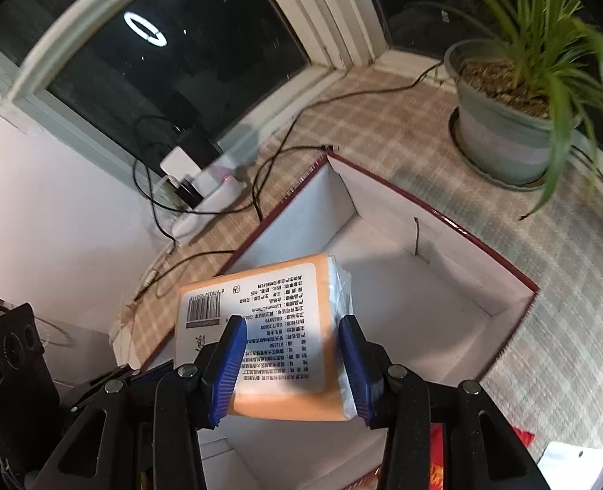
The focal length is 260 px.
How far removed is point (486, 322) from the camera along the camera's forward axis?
7.19 inches

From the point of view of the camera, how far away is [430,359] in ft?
0.63

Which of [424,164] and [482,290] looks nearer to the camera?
[482,290]

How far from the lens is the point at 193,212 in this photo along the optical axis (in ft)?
1.11

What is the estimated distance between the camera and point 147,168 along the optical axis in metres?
0.34

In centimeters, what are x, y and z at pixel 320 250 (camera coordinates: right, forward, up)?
(2.0, 28.1, -0.6)

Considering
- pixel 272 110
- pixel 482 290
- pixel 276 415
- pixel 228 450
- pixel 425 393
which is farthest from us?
pixel 272 110

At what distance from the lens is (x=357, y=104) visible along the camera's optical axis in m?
0.36

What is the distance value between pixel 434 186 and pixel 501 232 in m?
0.09

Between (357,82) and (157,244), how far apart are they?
441 mm

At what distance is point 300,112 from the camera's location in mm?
398

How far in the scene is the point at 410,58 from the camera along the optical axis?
33.3 centimetres

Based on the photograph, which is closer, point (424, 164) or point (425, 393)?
point (425, 393)

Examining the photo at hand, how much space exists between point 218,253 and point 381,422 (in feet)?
1.05

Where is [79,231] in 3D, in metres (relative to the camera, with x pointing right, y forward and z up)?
(-0.322, 0.270, 0.025)

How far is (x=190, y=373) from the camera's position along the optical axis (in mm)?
72
